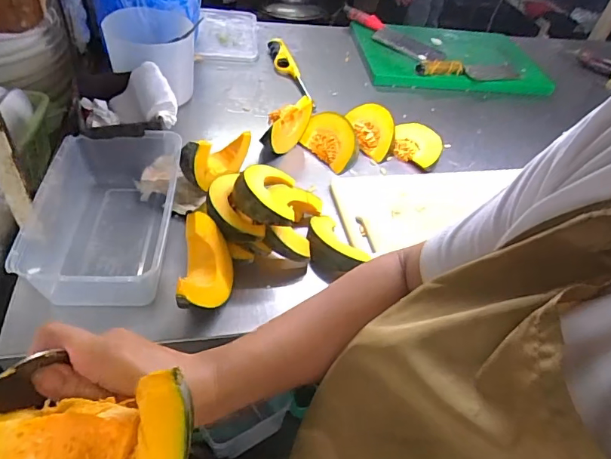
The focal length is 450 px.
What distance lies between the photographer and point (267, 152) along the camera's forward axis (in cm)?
80.5

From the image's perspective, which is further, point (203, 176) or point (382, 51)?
point (382, 51)

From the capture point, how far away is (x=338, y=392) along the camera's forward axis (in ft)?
0.984

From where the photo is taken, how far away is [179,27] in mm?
871

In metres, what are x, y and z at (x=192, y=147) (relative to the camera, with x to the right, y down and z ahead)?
(-0.156, -0.114, 0.626)

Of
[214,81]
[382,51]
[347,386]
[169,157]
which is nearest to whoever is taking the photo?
[347,386]

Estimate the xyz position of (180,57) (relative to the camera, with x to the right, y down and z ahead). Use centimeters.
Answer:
(-22.6, -31.0, 81.6)

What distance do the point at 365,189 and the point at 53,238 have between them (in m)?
0.469

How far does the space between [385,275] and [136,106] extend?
543 millimetres

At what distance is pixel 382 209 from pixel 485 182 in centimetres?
20.7

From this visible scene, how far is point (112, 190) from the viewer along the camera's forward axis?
26.69 inches

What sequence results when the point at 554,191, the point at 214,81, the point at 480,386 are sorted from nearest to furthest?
the point at 480,386 → the point at 554,191 → the point at 214,81

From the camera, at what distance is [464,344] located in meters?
0.239

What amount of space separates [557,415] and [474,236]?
0.152 m

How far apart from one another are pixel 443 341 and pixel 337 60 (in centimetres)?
101.0

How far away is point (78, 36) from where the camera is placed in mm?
944

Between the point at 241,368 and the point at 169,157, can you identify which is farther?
the point at 169,157

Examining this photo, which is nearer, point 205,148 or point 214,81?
point 205,148

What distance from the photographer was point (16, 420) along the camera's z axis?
235 millimetres

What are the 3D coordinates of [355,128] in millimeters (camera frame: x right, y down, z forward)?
(96, -192, 862)

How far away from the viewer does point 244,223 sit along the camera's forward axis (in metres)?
0.589

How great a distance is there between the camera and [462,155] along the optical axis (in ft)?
2.878

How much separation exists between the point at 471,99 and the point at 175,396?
3.399 ft
